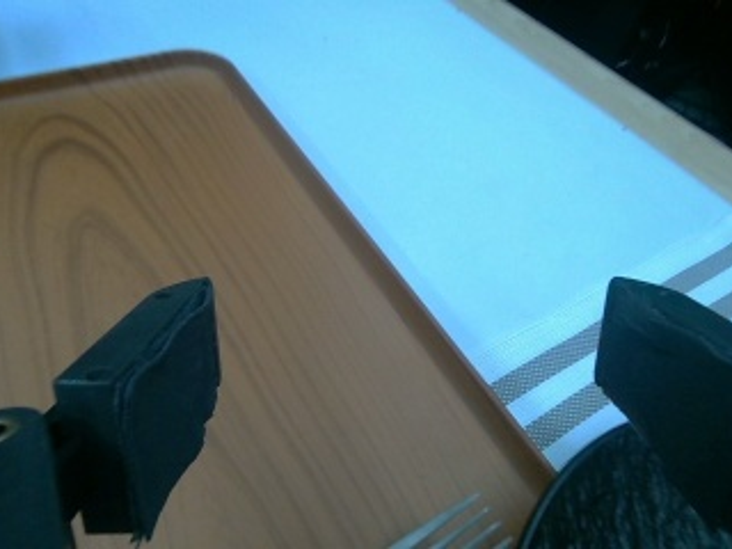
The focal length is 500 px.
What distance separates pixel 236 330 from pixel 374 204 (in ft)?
0.360

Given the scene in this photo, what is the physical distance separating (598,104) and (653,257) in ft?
0.542

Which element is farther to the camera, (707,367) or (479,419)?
(479,419)

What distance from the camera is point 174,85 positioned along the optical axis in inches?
12.94

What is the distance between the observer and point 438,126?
1.114ft

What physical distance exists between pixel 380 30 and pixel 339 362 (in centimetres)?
31.4

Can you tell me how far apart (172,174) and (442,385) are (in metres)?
0.186

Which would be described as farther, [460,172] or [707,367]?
[460,172]

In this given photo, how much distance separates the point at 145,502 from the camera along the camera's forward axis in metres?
0.067

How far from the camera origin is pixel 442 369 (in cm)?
22.2

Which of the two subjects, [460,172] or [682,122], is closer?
[460,172]

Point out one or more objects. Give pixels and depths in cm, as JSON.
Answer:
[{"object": "fork", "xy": [451, 524], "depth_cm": 18.3}]

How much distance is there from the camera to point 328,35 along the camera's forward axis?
40.0cm

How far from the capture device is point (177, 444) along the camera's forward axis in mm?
76

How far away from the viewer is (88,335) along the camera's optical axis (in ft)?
0.695

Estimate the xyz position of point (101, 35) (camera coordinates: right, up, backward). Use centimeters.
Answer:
(-19.3, 17.5, -36.0)

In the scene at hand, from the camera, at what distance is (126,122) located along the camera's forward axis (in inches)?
11.82

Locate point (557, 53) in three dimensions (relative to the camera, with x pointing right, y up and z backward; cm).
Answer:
(17.0, 19.6, -44.1)
